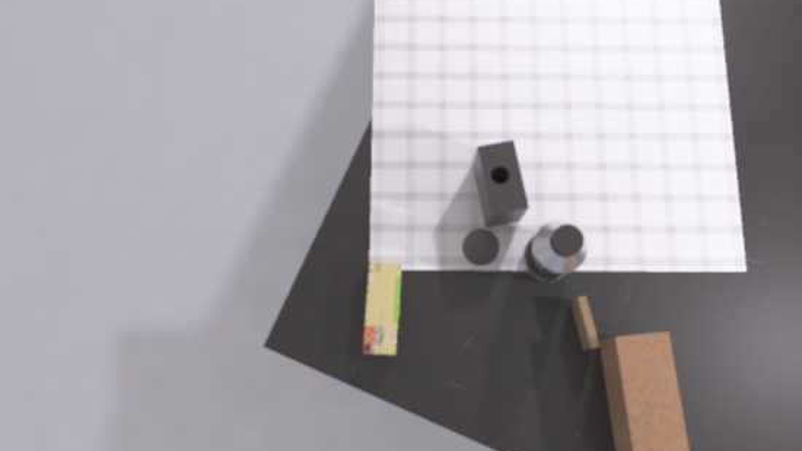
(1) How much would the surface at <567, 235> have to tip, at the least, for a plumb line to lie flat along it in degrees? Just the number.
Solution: 90
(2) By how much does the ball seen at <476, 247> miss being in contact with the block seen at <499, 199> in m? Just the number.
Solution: 0.006
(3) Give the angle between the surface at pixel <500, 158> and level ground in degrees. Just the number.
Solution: 1
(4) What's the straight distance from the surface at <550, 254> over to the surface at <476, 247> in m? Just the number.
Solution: 0.087
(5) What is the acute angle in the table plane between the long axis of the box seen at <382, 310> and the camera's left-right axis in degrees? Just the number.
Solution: 86
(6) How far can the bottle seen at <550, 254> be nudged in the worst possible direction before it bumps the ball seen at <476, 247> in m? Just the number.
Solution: 0.028
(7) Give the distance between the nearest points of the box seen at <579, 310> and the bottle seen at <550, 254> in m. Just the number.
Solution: 0.025
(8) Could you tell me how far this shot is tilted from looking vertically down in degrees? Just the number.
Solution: 12
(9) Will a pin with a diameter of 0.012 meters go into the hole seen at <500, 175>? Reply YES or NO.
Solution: YES
